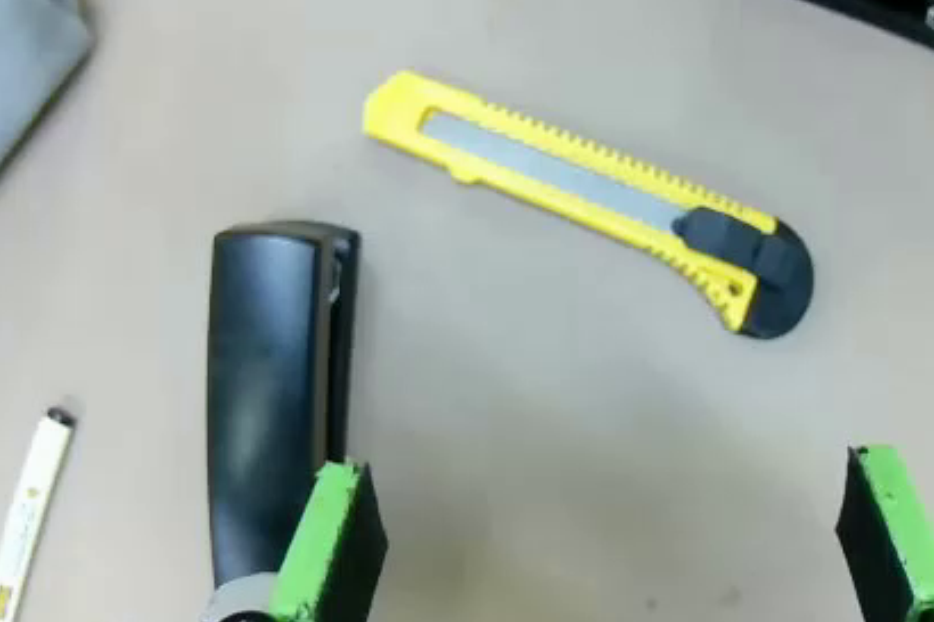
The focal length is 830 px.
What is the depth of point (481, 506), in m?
0.238
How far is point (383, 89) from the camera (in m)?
0.239
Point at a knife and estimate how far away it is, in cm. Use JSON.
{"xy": [593, 199], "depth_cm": 24.8}
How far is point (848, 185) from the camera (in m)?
0.261
